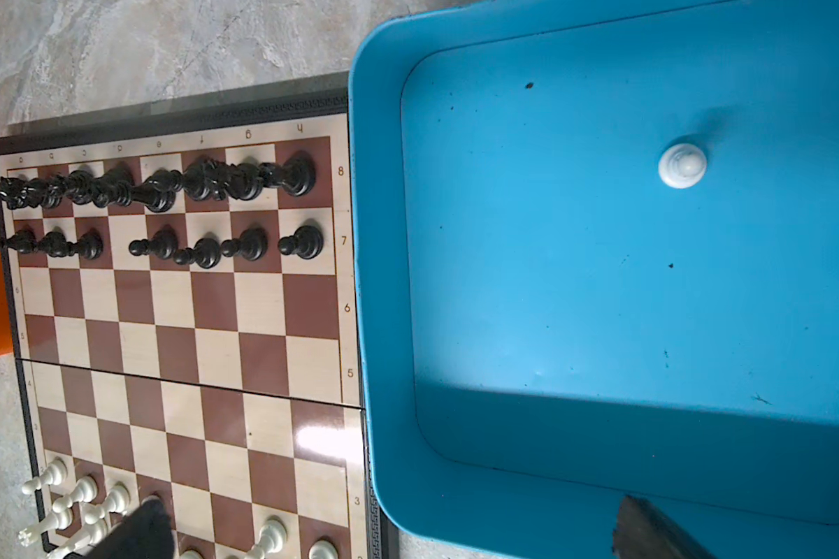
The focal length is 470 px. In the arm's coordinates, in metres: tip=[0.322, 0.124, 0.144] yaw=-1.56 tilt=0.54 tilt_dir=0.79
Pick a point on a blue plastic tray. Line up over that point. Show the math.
Blue plastic tray: at (617, 337)
Going straight down, the gripper lands at: (499, 345)
Error right in the picture: about 0.049 m
Error up in the picture: about 0.008 m
Picture right, in the arm's axes = (cos(yaw), sin(yaw)) = (cos(-1.56), sin(-1.56)) = (0.011, -1.000)
Picture up, in the arm's axes = (-sin(yaw), cos(yaw)) = (1.000, 0.011)
Move = error right * picture right + error up * picture up = 0.049 * (0.011, -1.000) + 0.008 * (1.000, 0.011) = (0.009, -0.049) m
Target = tip + move = (0.322, 0.124) + (0.009, -0.049) = (0.331, 0.075) m
Distance to move = sqrt(0.009^2 + (-0.049)^2) = 0.050 m
Already lined up (within 0.02 m)? 0.050 >= 0.02, so no
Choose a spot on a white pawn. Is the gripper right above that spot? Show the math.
White pawn: at (324, 557)
Going straight down, the gripper lands at: (499, 345)
Error right in the picture: about -0.085 m
Error up in the picture: about -0.110 m
Picture right, in the arm's axes = (cos(yaw), sin(yaw)) = (cos(-1.56), sin(-1.56)) = (0.011, -1.000)
Picture up, in the arm's axes = (-sin(yaw), cos(yaw)) = (1.000, 0.011)
Move = error right * picture right + error up * picture up = -0.085 * (0.011, -1.000) + (-0.110) * (1.000, 0.011) = (-0.111, 0.084) m
Target = tip + move = (0.322, 0.124) + (-0.111, 0.084) = (0.211, 0.208) m
Distance to move = sqrt((-0.111)^2 + 0.084^2) = 0.139 m
Lined up (within 0.02 m)? 0.139 >= 0.02, so no
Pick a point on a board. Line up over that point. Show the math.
Board: at (188, 374)
Going straight down, the gripper lands at: (499, 345)
Error right in the picture: about -0.176 m
Error up in the picture: about -0.030 m
Picture right, in the arm's axes = (cos(yaw), sin(yaw)) = (cos(-1.56), sin(-1.56)) = (0.011, -1.000)
Picture up, in the arm's axes = (-sin(yaw), cos(yaw)) = (1.000, 0.011)
Move = error right * picture right + error up * picture up = -0.176 * (0.011, -1.000) + (-0.030) * (1.000, 0.011) = (-0.032, 0.176) m
Target = tip + move = (0.322, 0.124) + (-0.032, 0.176) = (0.290, 0.300) m
Distance to move = sqrt((-0.032)^2 + 0.176^2) = 0.179 m
Already lined up (within 0.02 m)? 0.179 >= 0.02, so no
